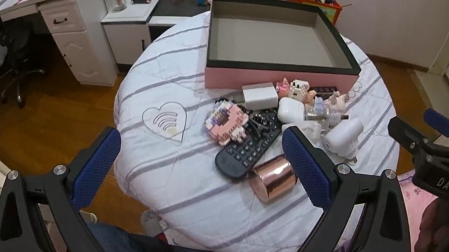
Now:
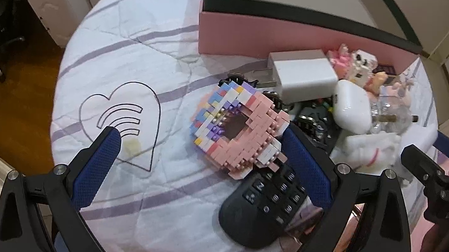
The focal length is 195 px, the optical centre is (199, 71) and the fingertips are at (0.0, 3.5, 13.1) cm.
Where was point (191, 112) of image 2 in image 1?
[201, 115]
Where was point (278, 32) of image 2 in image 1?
[247, 75]
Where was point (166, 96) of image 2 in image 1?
[189, 108]
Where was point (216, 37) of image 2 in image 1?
[214, 80]
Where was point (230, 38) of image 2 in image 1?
[220, 79]
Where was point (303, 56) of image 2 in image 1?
[260, 86]
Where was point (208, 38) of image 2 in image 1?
[209, 80]
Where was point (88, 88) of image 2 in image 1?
[146, 104]
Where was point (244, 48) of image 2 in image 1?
[229, 84]
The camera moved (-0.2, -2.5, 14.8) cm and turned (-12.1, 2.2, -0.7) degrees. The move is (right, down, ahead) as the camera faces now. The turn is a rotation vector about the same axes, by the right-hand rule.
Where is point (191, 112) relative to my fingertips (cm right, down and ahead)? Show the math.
Match in image 1: (201, 115)
Lens distortion: small
Without the rotation = (201, 115) rotated by (12.1, -2.2, 0.7) degrees = (193, 73)
Shift in y = 73 - 112 = -39 px
Pixels from centre = 73 - 71 = 2 px
Depth = (focal length * move down - pixels from centre * move ahead) / shift = (195 * (-2.5) - 2 * 14.8) / (-39) = (-487.5 - 29.6) / (-39) = -517.1 / (-39) = 13.3 cm
Right of the camera = (x - centre x) * depth / focal length = (191 - 199) * 13.3 / 195 = -0.5 cm
Down from the camera = (y - centre y) * depth / focal length = (112 - 71) * 13.3 / 195 = 2.8 cm
From the fingertips = (right, down, depth) - fingertips = (-0.5, 2.8, 13.3) - (0.0, 3.5, 13.1) = (-0.5, -0.7, 0.2) cm
Between the fingers? yes
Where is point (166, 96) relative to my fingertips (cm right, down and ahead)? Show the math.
Match in image 1: (189, 108)
Lens distortion: small
Without the rotation = (189, 108) rotated by (12.1, -2.2, 0.7) degrees = (181, 66)
Shift in y = 66 - 96 = -30 px
Pixels from centre = 66 - 71 = -5 px
Depth = (focal length * move down - pixels from centre * move ahead) / shift = (195 * (-2.5) - (-5) * 14.8) / (-30) = (-487.5 - (-74)) / (-30) = -413.5 / (-30) = 13.8 cm
Right of the camera = (x - centre x) * depth / focal length = (166 - 199) * 13.8 / 195 = -2.3 cm
Down from the camera = (y - centre y) * depth / focal length = (96 - 71) * 13.8 / 195 = 1.8 cm
From the fingertips = (right, down, depth) - fingertips = (-2.3, 1.8, 13.8) - (0.0, 3.5, 13.1) = (-2.3, -1.7, 0.7) cm
Between the fingers? maybe
